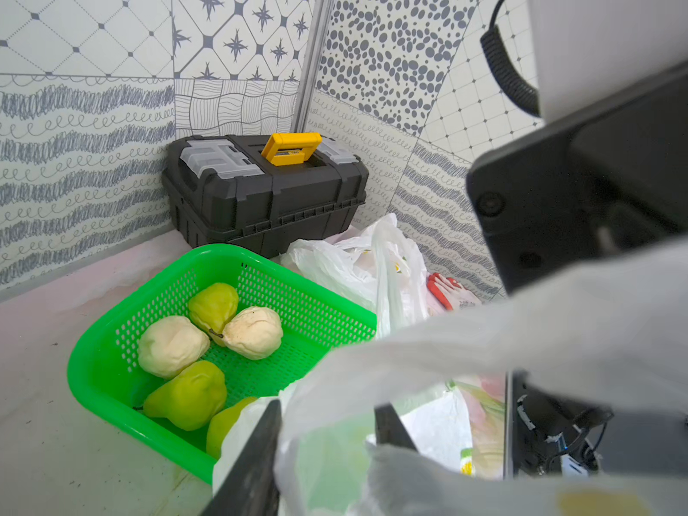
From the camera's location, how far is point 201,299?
0.413 metres

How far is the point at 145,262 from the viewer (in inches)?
19.59

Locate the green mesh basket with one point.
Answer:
(100, 357)

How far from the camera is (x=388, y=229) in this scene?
667 millimetres

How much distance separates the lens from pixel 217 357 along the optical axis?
41.8 cm

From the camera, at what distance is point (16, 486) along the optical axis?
0.874ft

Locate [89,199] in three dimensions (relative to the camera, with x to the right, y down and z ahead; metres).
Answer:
(-0.409, -0.088, 0.439)

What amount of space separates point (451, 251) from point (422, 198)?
0.519 ft

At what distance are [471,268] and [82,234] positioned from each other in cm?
85.0

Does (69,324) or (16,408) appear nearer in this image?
(16,408)

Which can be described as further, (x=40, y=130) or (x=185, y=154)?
(x=185, y=154)

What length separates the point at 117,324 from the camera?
32.0 centimetres

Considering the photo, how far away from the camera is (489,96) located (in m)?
0.621

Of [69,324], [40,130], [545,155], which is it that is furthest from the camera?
[69,324]

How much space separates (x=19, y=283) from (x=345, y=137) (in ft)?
2.376

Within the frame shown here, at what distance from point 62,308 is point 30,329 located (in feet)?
0.133

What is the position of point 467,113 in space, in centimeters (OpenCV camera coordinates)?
(27.2, -30.1, 65.2)

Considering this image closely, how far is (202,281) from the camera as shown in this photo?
442 millimetres
